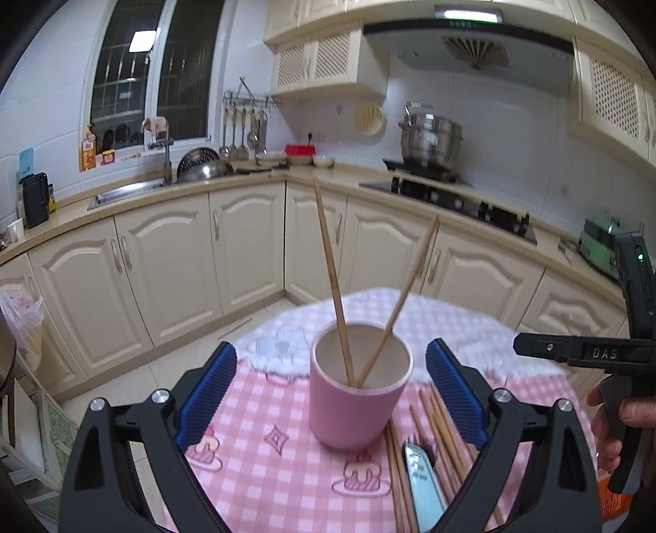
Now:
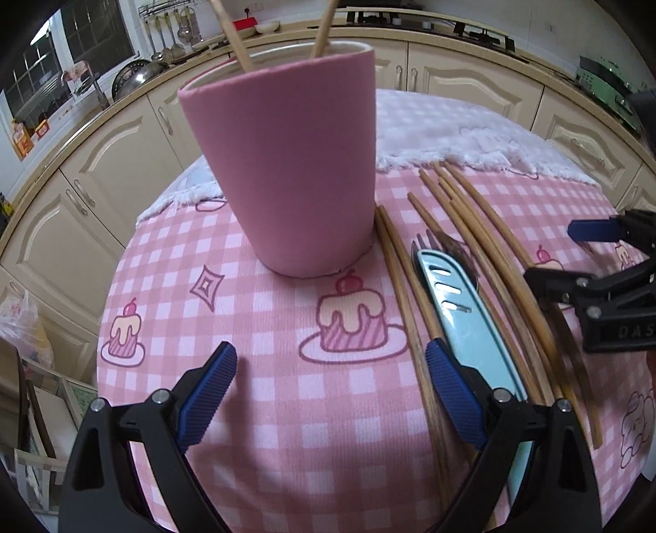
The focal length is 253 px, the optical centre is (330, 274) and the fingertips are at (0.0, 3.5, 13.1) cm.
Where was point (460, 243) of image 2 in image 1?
[431, 441]
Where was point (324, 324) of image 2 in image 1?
[347, 476]
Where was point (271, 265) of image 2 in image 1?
[321, 439]
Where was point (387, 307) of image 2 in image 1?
[382, 472]
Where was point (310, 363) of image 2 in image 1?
[336, 493]
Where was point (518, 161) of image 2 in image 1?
[493, 374]
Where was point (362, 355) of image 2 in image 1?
[365, 493]
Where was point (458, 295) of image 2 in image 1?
[422, 470]
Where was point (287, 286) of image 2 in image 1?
[328, 452]
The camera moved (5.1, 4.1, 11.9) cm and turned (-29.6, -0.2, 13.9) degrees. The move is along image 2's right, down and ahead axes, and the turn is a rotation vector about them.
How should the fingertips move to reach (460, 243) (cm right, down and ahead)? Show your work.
In image 1: (431, 441)
Lens distortion: too large to triangulate
Depth by eye ≈ 14.6 cm
Right of the camera ≈ 8.3 cm
Down from the camera ≈ -2.0 cm
Offset = (right, down, depth) - fingertips = (8.3, -2.0, 14.6) - (0.0, 3.5, 13.1) = (8.3, -5.5, 1.5) cm
Between the fingers? no
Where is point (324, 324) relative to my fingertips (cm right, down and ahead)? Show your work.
In image 1: (347, 476)
Lens distortion: too large to triangulate
Depth by eye ≈ 12.8 cm
Right of the camera = (x - centre x) * depth / focal length = (324 - 330) * 12.8 / 253 = -0.3 cm
Down from the camera = (y - centre y) * depth / focal length = (324 - 274) * 12.8 / 253 = 2.5 cm
Offset = (right, down, depth) - fingertips = (-0.3, 2.5, 12.8) - (0.0, 3.5, 13.1) = (-0.3, -1.0, -0.3) cm
Between the fingers? yes
